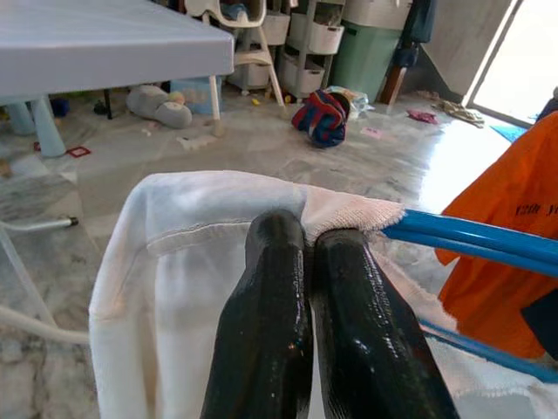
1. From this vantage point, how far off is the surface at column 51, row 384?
~80.4cm.
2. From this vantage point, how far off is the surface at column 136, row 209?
~12.2cm.
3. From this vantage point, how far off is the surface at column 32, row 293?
~81.7cm.
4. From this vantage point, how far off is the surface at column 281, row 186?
~10.4cm.
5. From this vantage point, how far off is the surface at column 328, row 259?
~7.5cm.
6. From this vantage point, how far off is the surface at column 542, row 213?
~65.7cm.
